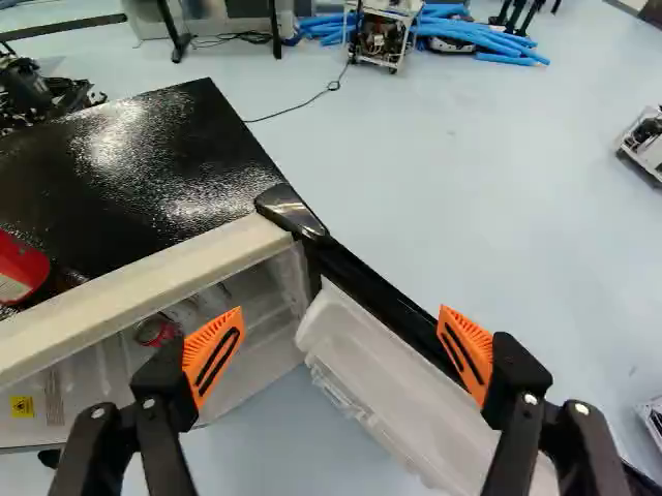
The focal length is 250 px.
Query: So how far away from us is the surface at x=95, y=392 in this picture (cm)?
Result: Approximately 43.1 cm
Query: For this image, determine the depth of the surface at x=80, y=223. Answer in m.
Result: Approximately 0.270 m
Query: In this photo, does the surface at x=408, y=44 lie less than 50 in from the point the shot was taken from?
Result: No
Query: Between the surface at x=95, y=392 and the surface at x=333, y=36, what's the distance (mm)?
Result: Approximately 3180 mm
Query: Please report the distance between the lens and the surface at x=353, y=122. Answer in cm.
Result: Approximately 184.6 cm
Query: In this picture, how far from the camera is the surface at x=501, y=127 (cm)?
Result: Approximately 192.5 cm
